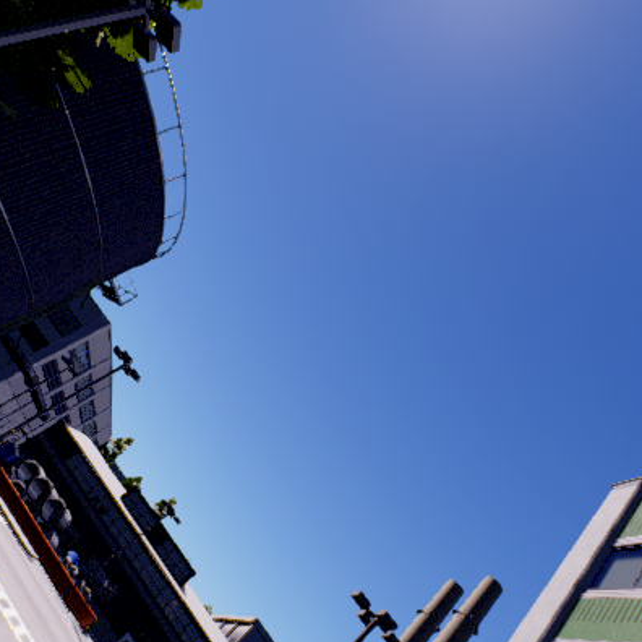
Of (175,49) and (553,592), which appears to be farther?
(553,592)

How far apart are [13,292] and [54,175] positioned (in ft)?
16.3

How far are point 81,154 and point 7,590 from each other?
16625 mm

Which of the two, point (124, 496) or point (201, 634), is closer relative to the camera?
point (201, 634)

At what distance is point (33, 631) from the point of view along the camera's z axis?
61.7ft

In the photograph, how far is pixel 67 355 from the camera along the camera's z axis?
46.6 meters

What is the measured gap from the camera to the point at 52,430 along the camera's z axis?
49.8m

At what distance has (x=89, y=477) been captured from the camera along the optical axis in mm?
49205

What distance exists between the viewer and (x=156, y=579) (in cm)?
4730

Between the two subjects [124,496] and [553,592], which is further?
[124,496]

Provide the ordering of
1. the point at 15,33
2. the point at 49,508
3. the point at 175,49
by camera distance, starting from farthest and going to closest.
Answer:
the point at 49,508, the point at 175,49, the point at 15,33

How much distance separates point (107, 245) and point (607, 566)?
19.5 m

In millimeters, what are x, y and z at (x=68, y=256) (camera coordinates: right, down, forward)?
(-9922, -2514, 19295)

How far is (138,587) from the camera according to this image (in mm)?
46328

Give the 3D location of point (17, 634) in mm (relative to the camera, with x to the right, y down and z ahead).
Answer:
(-9877, 10126, 15722)

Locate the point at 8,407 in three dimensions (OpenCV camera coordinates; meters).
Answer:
(-30.03, 8.27, 46.60)

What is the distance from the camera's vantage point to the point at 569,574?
44.3ft

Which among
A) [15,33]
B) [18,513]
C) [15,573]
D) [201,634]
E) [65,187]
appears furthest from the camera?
[201,634]

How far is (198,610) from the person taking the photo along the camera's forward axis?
51714 millimetres

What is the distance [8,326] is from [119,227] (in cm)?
673

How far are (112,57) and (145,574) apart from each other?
45.6 metres

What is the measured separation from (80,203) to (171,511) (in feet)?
101

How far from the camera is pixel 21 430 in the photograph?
51903mm
